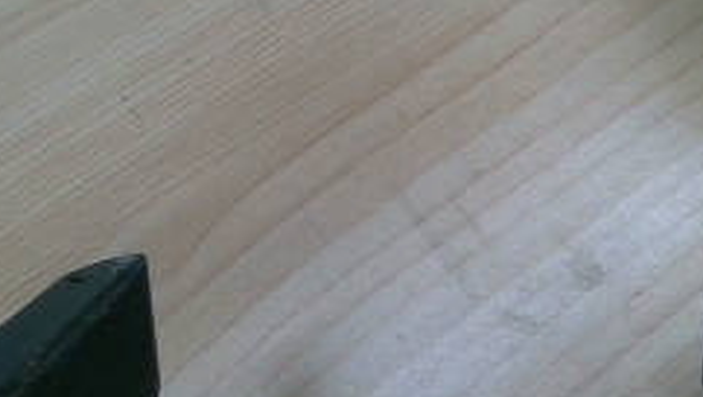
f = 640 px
> Find the distance between point x=170, y=162 and the camera. Use cm. A rough figure will do. Just the number.
15
> How far into the scene is point x=348, y=243, counting from the camera (cm)? A rough figure will do. Just the number.
14
> Between point x=109, y=360 and point x=462, y=223, which is further from where the shot was taken?
point x=462, y=223
